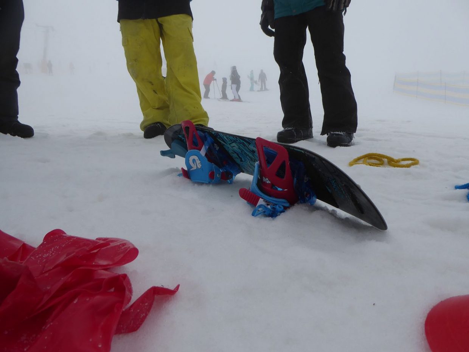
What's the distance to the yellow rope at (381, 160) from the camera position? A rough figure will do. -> The yellow rope at (381, 160) sits about 8 feet away.
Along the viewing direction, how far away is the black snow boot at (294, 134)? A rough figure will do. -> 9 feet from the camera.
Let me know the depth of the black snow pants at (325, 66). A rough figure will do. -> That's 9 feet.
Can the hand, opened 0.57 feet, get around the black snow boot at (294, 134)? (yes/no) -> yes
